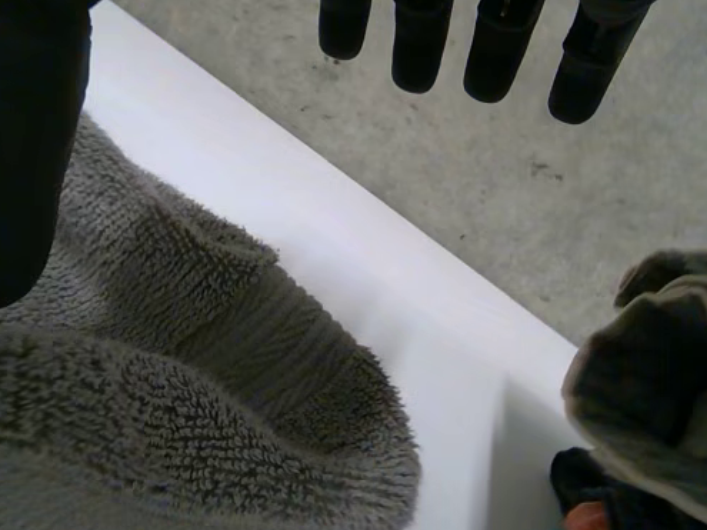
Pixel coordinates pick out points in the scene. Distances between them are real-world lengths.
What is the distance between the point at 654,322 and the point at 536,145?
31.0cm

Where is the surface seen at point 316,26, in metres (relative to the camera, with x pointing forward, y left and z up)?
(0.503, 0.033, 0.214)

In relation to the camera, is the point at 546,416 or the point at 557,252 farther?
the point at 557,252

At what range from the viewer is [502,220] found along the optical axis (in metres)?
0.521

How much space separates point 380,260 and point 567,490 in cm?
19.1

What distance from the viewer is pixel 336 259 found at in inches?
13.79

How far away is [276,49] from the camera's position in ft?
1.694

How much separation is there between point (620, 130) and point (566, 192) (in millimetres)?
64

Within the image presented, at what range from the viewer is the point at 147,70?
427 millimetres

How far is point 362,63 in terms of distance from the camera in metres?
0.504

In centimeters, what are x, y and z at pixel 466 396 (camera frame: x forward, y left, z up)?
(30.3, -6.0, -7.0)

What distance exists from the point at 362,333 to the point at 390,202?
0.877ft

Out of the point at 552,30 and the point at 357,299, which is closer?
the point at 357,299

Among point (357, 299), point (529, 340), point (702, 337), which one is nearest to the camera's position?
point (702, 337)

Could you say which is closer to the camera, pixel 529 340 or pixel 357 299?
pixel 357 299

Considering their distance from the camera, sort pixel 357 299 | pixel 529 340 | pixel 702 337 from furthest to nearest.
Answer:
pixel 529 340 → pixel 357 299 → pixel 702 337

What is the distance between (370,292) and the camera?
0.340 m

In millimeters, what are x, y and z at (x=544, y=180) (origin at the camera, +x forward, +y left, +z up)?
(503, -167, 74)

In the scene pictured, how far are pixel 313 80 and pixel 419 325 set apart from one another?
28.1 cm

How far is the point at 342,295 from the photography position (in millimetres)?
311

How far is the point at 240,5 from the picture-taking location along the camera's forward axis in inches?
20.14

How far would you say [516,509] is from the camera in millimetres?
246

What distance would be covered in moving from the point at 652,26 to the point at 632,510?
0.383 metres
